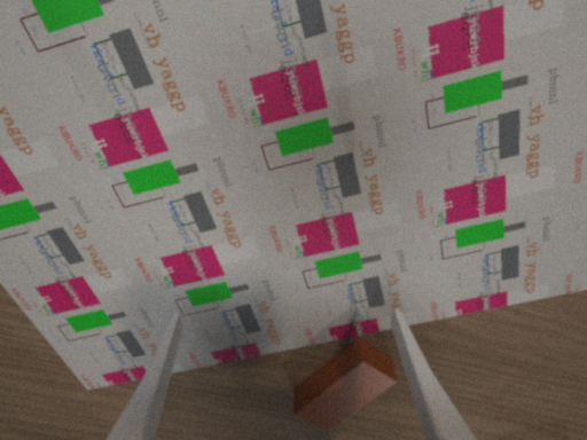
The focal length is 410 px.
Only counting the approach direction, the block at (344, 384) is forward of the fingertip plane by 2.0 cm.
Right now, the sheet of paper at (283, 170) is 6.0 cm from the gripper tips.
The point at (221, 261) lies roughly 5.0 cm from the fingertips.
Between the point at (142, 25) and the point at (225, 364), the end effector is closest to the point at (225, 364).
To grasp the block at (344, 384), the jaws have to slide right.
